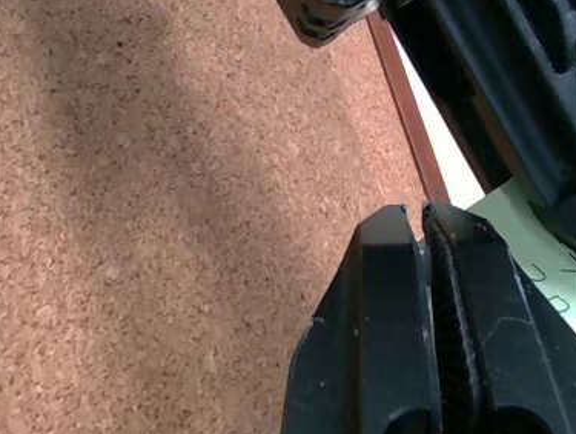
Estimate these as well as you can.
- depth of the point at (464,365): 6.5 centimetres
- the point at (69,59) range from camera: 16.6 centimetres
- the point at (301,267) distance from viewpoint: 20.2 centimetres
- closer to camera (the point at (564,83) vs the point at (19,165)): the point at (564,83)
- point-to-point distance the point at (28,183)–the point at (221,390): 7.1 centimetres
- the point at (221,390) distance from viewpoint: 16.6 centimetres
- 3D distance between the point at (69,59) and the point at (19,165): 3.6 centimetres
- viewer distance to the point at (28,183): 14.8 centimetres
